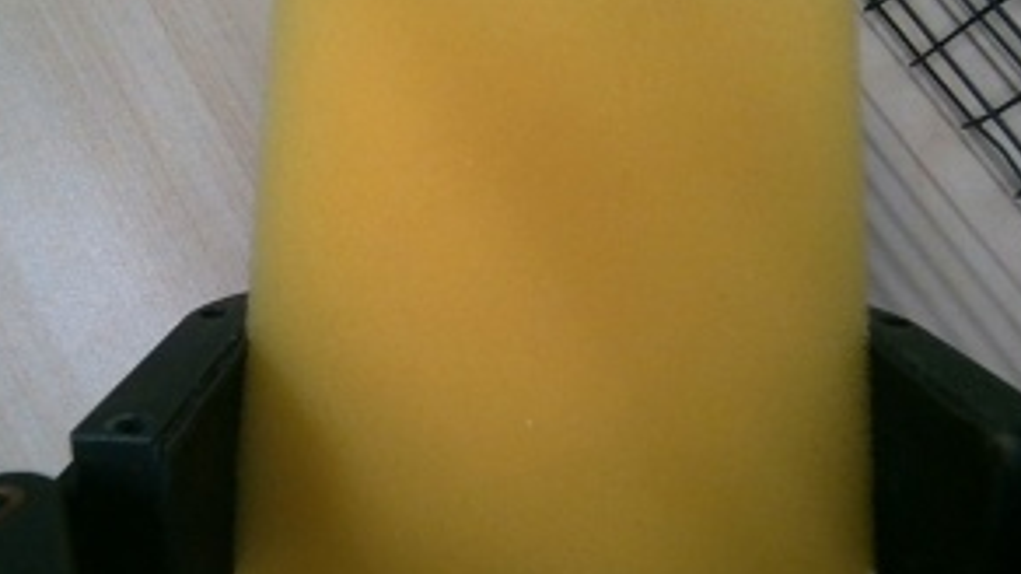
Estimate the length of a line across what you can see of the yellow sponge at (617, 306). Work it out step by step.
Physical size ≈ 6.5 cm
Edges: (253, 306), (861, 306)
Size in pixels = 861 - 253 = 608 px
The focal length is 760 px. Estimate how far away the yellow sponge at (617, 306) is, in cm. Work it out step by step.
Distance = focal length · physical size / size in pixels = 760 · 6.5 / 608 = 8.1 cm
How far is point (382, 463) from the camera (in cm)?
7.8
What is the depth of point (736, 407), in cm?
7.9
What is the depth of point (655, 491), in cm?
7.8
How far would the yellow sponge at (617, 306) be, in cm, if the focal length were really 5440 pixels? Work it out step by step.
Distance = focal length · physical size / size in pixels = 5440 · 6.5 / 608 = 58.2 cm
